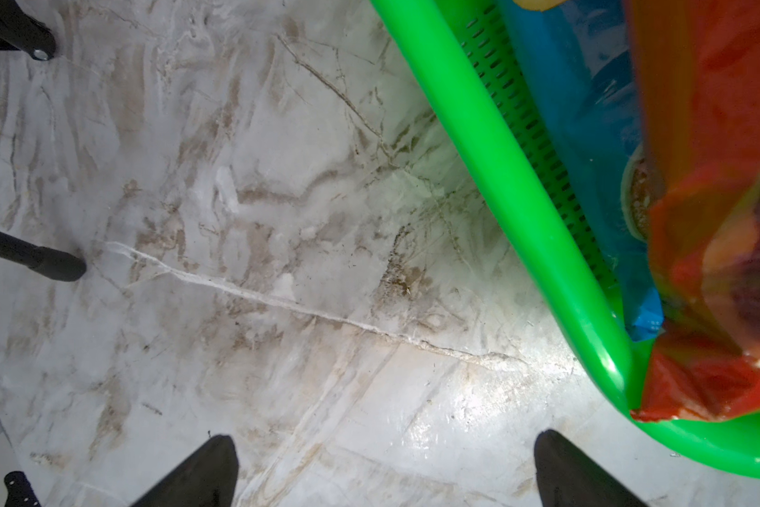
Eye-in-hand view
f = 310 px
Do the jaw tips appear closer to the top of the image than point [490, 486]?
Yes
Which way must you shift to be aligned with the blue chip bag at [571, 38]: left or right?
Right
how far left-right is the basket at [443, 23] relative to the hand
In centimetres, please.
1.8 cm right
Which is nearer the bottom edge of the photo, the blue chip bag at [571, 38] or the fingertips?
The fingertips
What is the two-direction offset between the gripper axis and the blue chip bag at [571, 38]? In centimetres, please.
7.2 cm right, 10.9 cm up
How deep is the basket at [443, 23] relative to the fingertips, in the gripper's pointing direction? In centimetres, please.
5.6 cm
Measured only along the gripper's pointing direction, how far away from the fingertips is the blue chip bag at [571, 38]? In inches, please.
3.2 in
